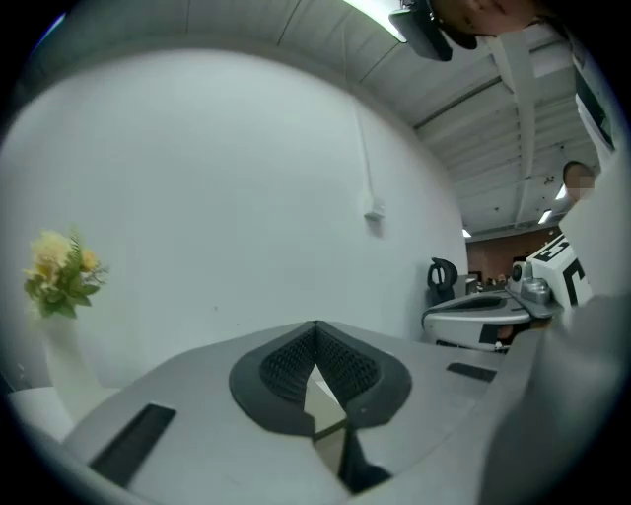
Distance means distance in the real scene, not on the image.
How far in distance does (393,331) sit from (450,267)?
398 millimetres

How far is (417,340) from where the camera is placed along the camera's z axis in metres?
0.654

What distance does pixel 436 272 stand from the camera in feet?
2.559

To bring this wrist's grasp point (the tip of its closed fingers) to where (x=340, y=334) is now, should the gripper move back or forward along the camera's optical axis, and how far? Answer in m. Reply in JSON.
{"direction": "back", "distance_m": 0.024}

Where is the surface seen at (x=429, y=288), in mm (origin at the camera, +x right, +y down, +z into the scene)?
(696, 231, 760)

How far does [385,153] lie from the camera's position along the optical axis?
744 mm

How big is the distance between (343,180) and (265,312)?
1.742 ft

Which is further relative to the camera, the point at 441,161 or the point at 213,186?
the point at 441,161

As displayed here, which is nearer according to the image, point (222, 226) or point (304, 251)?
point (222, 226)

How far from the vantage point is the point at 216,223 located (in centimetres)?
33.7

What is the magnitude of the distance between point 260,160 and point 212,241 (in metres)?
0.283

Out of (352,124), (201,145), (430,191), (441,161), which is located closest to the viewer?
(201,145)

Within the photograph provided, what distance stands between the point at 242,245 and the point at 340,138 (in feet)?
2.049

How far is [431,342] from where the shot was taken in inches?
28.50

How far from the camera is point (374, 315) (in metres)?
0.528

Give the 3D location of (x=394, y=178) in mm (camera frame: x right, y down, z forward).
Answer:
(453, -412, 735)

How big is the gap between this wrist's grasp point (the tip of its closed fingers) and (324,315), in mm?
360

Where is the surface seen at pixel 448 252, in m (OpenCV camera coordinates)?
(1.114, 0.020, 1.001)

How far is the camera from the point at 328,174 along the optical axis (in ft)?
1.697

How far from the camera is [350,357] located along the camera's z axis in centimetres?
6.9

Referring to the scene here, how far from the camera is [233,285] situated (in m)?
0.339

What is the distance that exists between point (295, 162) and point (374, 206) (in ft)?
1.091

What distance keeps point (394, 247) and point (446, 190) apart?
1.430m

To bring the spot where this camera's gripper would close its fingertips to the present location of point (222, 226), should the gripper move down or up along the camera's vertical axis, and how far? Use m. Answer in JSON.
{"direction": "up", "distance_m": 0.116}

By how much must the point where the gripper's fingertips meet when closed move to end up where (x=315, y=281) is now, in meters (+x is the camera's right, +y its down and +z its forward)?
(-0.008, 0.040, 0.330)

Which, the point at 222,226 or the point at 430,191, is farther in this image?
the point at 430,191

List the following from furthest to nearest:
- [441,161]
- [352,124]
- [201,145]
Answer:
[441,161] > [352,124] > [201,145]
